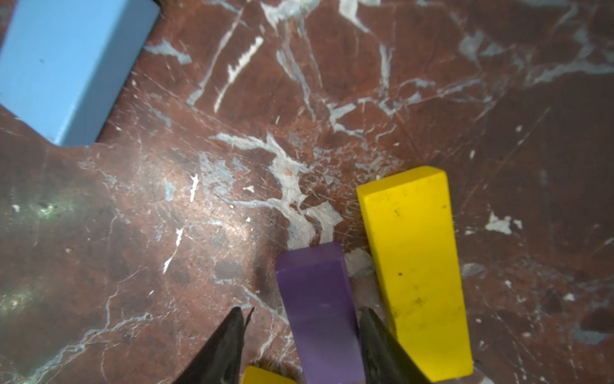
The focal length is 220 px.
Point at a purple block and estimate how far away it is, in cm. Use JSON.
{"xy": [310, 269], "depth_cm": 8.8}
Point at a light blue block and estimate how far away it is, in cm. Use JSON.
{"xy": [73, 43], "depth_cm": 7.1}
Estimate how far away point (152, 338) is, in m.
0.12
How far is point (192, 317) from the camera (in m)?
0.11
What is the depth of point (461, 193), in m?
0.09
